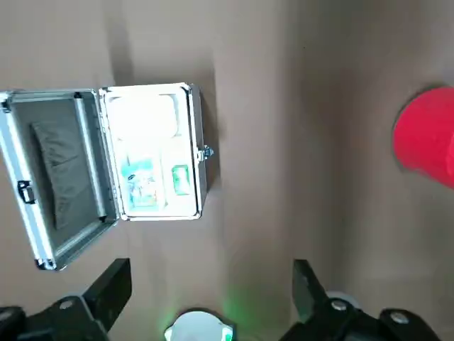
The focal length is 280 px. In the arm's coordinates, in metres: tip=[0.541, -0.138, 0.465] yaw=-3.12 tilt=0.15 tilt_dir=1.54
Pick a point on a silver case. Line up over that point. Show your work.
Silver case: pixel (145, 153)
Going straight down, the gripper lands at: (229, 139)
Gap right in the image ~ -0.159 m
Gap up in the image ~ -0.012 m
Image right, in the arm's axes = (cos(yaw), sin(yaw)) = (cos(-3.12), sin(-3.12)) = (-1.000, -0.022)
Image up, in the arm's axes = (-sin(yaw), cos(yaw)) = (0.022, -1.000)
Move = gap right * image right + gap up * image up = -0.159 * (-1.000, -0.022) + (-0.012) * (0.022, -1.000) = (0.159, 0.015) m
Goal = tip + move = (0.541, -0.138) + (0.159, 0.015) = (0.700, -0.123) m
Length of the move = sqrt(0.159**2 + 0.015**2) = 0.160 m
Lined up before moving (within 0.02 m)? 0.160 >= 0.02, so no
